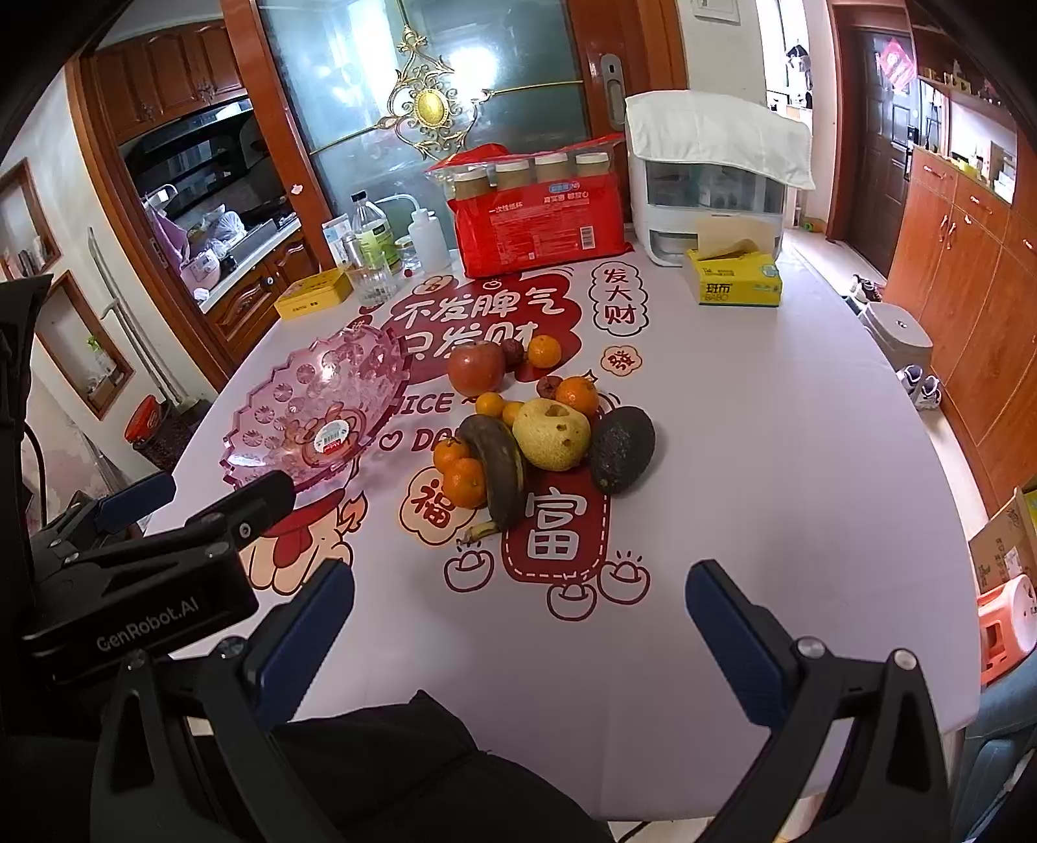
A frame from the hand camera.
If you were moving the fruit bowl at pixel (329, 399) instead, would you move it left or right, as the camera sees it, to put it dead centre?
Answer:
Right
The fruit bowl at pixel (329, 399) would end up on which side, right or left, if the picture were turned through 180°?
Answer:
Right
